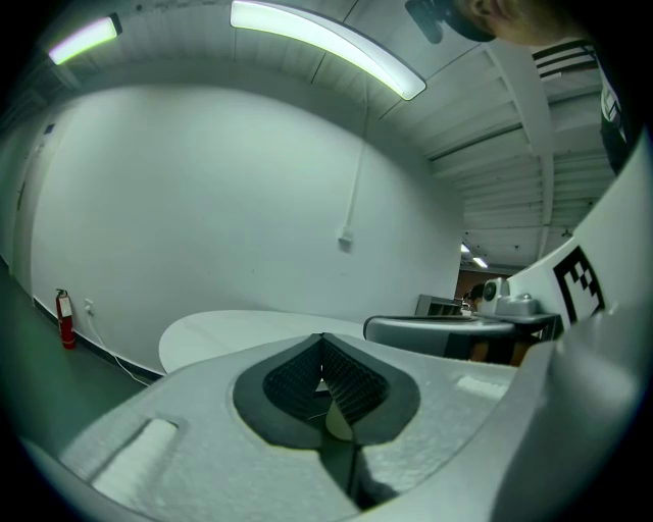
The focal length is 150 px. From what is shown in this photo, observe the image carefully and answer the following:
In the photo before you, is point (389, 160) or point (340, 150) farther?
point (389, 160)

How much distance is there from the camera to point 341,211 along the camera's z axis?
103.1 centimetres

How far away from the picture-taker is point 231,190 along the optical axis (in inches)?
29.66

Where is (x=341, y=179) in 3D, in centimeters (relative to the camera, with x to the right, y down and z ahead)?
(10.7, -57.1, 101.9)

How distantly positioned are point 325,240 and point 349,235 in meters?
0.164

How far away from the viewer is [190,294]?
69.3cm

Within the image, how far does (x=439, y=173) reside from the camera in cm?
138.9

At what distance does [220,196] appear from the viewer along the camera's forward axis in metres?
0.734

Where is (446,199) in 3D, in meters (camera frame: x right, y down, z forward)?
(1.550, -0.785, 1.615)

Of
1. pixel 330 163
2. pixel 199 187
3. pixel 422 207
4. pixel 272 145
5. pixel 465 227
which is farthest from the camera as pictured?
pixel 465 227

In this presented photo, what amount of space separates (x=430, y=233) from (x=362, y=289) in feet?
3.379

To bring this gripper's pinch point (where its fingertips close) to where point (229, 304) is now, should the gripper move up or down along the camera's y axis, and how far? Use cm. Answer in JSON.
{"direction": "down", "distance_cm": 20.4}

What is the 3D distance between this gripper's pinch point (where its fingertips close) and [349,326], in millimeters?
921

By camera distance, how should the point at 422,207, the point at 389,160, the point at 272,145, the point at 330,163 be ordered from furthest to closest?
the point at 422,207
the point at 389,160
the point at 330,163
the point at 272,145

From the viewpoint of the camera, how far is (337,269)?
3.415 ft

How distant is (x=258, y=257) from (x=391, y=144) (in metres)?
1.535

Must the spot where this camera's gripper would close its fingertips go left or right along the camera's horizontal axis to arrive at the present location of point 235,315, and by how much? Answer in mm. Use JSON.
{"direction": "left", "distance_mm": 461}

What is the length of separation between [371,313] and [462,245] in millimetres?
3079

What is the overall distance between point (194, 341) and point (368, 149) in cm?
161.2

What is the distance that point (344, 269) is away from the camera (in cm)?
106.2

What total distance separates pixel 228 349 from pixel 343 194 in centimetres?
107.6

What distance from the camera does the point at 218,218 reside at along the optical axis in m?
0.741

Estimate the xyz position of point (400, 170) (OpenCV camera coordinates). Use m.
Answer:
(0.701, -0.845, 1.252)

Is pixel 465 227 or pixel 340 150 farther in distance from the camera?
pixel 465 227

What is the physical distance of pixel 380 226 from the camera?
3.840ft

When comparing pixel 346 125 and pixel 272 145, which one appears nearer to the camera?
pixel 272 145

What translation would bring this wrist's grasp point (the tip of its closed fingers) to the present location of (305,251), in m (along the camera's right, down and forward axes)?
(-0.137, -0.107, 0.840)
